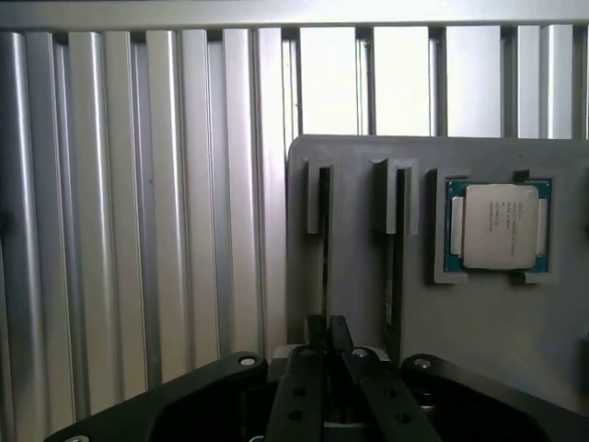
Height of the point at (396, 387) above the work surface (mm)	111
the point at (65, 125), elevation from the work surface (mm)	0
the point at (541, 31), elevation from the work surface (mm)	0
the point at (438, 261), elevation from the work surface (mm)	19
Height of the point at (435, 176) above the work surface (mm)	18
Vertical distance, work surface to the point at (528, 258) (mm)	22
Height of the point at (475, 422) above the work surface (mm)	111
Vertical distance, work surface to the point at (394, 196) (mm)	29
